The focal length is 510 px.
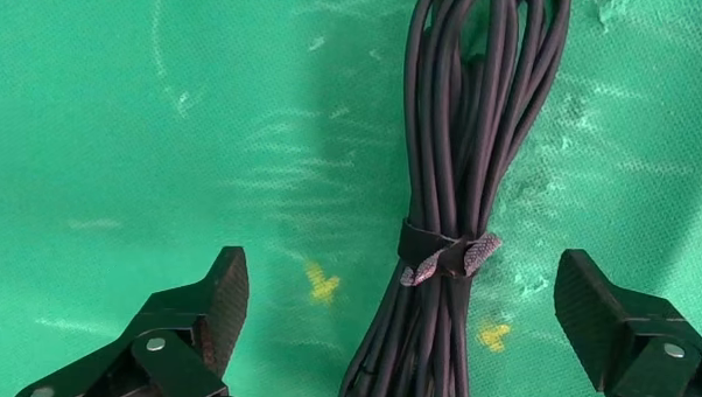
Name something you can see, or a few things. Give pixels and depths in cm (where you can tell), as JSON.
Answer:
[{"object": "data cable", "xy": [463, 172]}, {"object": "hook-and-loop tie", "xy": [446, 255]}, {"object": "green cloth", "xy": [65, 124], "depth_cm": 17.7}]

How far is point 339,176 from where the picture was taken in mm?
168

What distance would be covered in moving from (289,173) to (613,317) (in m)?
0.105

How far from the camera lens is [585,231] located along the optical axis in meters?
0.160

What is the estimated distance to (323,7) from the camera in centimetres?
15.9

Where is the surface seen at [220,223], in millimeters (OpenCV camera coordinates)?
(-44, 9, 176)

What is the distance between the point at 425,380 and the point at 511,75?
3.68 inches

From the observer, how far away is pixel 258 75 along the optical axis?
166 mm

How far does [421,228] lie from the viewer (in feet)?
0.486

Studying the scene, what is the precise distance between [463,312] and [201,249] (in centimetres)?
9.2

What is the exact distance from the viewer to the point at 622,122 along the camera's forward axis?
153mm

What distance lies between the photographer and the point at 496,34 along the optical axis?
13.4 centimetres

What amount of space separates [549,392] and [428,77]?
0.385 ft

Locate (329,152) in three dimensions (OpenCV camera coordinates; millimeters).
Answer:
(-7, -15, 167)

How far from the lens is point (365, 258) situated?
0.172 metres
